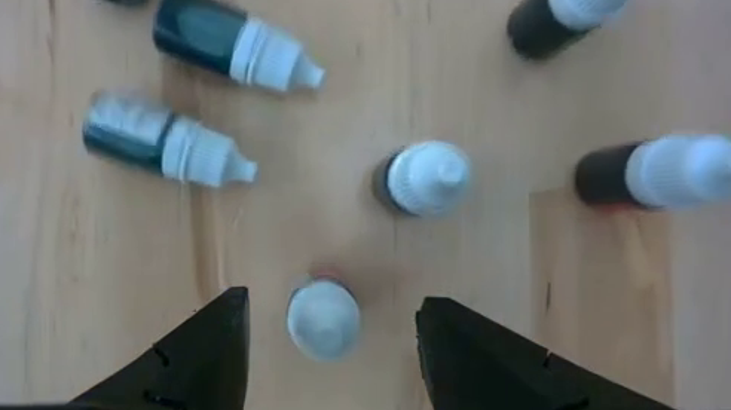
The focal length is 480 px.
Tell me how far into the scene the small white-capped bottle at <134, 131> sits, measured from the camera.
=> The small white-capped bottle at <134, 131> is at a depth of 13cm.
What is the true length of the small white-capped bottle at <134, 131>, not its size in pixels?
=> In the real world, the longest dimension of the small white-capped bottle at <134, 131> is about 5cm.
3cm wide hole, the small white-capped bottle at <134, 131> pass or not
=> Yep
